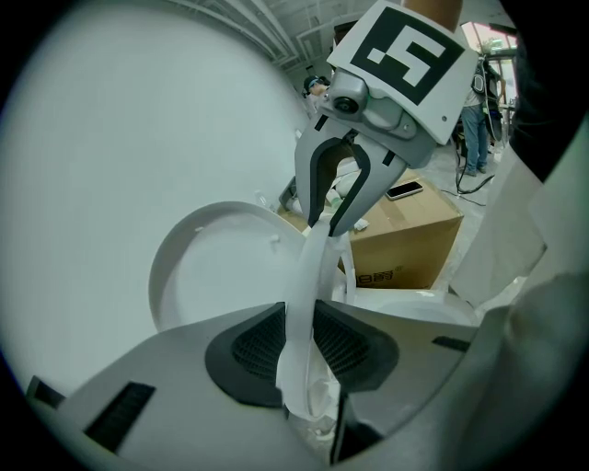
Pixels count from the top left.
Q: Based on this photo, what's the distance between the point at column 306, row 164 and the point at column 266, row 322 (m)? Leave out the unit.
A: 0.138
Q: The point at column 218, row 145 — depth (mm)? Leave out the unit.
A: 491
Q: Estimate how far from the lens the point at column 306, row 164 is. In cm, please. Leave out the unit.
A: 12.7
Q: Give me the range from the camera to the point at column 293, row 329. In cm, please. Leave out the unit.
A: 10.2
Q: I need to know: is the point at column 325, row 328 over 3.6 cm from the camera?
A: yes
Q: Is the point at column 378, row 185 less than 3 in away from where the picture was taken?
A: no
